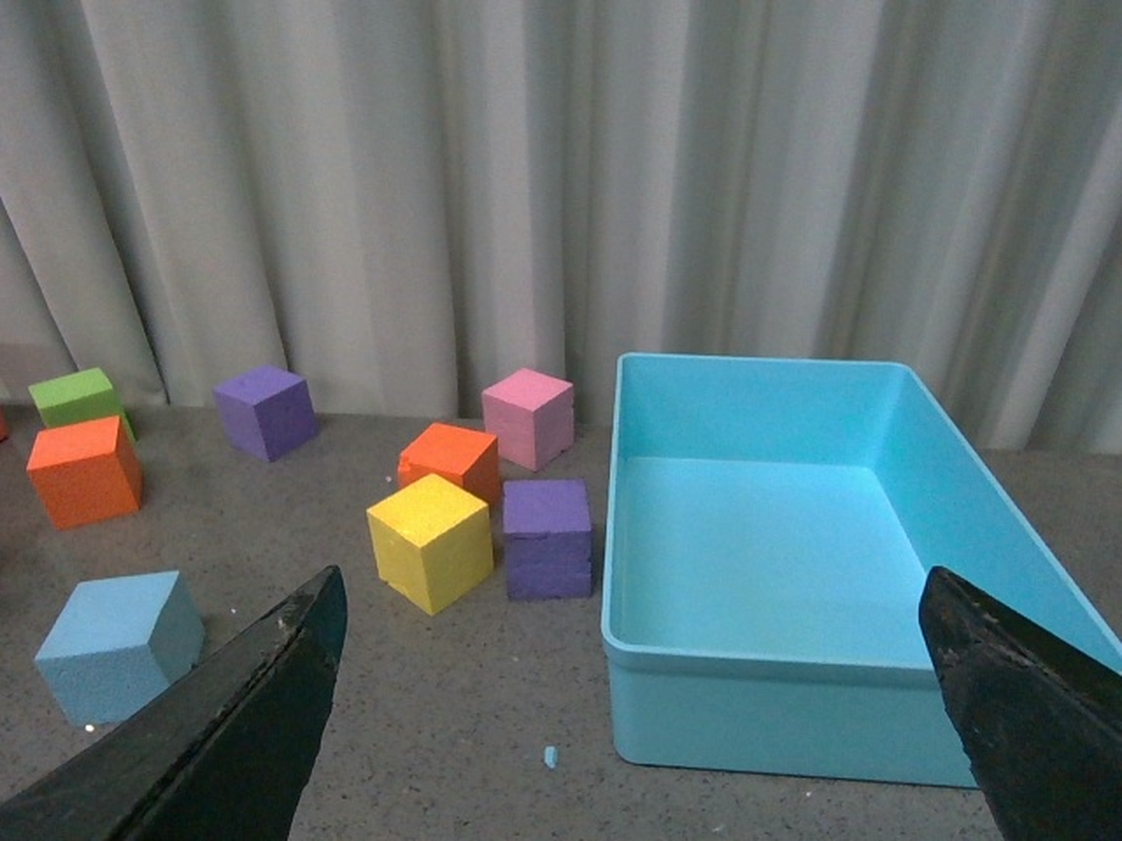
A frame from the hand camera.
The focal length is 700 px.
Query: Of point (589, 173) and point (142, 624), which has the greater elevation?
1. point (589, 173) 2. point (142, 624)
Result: 1.
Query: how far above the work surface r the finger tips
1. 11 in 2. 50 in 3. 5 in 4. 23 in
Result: 1.
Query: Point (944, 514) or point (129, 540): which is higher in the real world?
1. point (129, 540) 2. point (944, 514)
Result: 2.
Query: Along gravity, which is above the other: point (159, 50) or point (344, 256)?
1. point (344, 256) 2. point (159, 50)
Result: 2.
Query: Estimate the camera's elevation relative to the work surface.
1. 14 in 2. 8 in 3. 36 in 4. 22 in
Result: 1.
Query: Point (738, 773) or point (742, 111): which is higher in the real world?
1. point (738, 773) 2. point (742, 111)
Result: 2.
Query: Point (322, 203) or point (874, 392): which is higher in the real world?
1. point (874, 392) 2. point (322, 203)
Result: 2.
